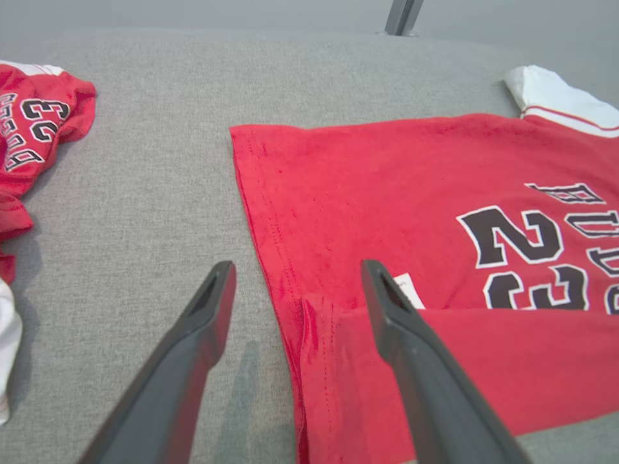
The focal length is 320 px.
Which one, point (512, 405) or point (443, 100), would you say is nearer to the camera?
point (512, 405)

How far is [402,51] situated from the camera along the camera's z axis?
14.56 inches

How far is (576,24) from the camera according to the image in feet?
2.272

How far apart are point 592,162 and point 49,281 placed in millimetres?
430

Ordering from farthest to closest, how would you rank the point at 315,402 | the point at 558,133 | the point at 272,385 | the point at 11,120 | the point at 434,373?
the point at 558,133 > the point at 11,120 > the point at 272,385 > the point at 315,402 > the point at 434,373

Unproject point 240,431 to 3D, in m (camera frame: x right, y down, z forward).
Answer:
(-0.035, 0.102, 0.163)

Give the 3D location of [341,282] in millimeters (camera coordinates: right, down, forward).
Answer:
(20, 31, 197)

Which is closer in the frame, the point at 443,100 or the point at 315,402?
the point at 315,402

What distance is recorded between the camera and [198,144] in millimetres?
243

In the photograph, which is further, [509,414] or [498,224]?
[498,224]

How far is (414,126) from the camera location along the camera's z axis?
0.892 feet

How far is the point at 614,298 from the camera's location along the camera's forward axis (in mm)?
221

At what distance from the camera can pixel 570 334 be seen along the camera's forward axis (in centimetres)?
19.4

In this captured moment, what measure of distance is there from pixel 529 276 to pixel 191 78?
317mm

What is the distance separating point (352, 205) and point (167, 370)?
18.0 centimetres

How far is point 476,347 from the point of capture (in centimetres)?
18.1

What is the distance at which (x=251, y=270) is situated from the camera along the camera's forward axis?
0.198 meters

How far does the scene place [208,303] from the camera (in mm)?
84

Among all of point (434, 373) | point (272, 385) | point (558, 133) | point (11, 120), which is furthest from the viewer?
point (558, 133)

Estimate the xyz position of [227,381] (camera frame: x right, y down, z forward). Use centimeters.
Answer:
(-4.4, 8.0, 17.1)

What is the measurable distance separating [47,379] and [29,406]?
1.4 cm

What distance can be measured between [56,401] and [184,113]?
212 mm

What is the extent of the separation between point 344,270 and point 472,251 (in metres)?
0.090
